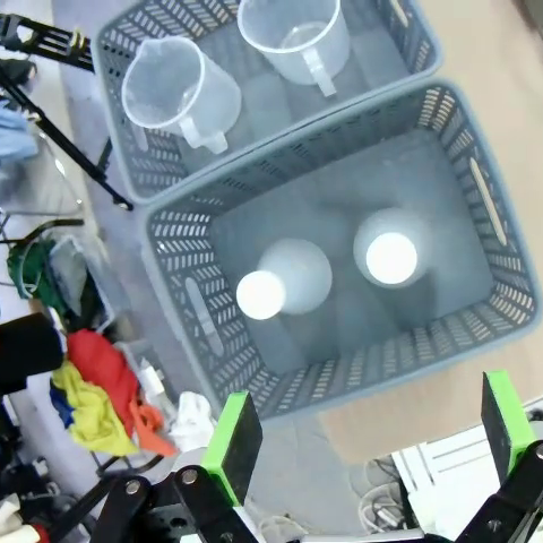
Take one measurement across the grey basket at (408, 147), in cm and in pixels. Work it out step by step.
Actual size ≈ 22.3 cm
Edges: (288, 135), (388, 386)
Apparent size = √((388 − 288)² + (386 − 135)²) = 270 px
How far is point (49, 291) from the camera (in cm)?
135.8
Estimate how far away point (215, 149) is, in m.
0.421
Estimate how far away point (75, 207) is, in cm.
149.3
